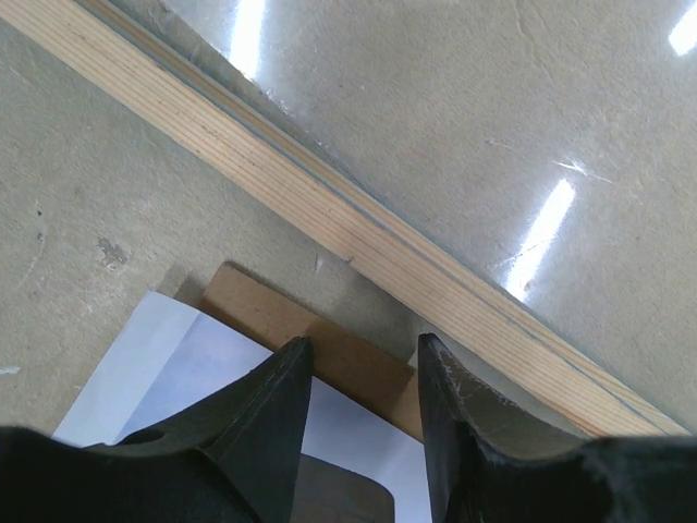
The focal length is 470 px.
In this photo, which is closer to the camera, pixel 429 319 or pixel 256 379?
pixel 256 379

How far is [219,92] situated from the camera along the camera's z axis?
13.8 centimetres

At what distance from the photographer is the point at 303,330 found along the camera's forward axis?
6.10 inches

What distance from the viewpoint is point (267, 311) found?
6.07 inches

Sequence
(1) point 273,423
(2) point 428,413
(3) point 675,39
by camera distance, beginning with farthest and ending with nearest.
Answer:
1. (3) point 675,39
2. (2) point 428,413
3. (1) point 273,423

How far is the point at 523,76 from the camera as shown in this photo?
143 mm

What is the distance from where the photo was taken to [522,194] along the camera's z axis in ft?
0.489

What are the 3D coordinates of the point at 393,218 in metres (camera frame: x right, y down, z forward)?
(0.015, -0.014, 0.148)

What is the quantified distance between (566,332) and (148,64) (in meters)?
0.151

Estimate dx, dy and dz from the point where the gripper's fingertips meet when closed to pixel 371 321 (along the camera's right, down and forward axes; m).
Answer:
(0.002, -0.006, 0.008)

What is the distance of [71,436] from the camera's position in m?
0.156

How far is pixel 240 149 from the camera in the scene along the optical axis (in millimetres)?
126

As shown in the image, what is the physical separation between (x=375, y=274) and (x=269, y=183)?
0.038 metres

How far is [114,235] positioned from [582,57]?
15.7 centimetres

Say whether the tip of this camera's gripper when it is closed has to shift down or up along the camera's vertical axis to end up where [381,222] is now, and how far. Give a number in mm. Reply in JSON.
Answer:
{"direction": "up", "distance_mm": 37}

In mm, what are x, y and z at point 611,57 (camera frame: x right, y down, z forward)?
(84, -65, 142)

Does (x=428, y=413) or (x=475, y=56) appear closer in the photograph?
(x=428, y=413)

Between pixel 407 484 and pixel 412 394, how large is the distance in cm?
3.3

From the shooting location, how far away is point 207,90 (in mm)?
131

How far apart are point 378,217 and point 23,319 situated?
116 millimetres

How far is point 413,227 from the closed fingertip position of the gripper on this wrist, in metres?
0.041

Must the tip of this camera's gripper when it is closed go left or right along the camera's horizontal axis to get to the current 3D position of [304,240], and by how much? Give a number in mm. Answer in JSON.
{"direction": "left", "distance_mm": 19}

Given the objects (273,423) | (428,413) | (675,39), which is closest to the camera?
(273,423)

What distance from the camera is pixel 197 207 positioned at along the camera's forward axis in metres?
0.150

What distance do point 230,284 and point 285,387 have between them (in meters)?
0.057

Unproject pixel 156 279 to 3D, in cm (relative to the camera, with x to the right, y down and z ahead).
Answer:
(-6.0, 0.6, 15.3)

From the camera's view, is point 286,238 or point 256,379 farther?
point 286,238
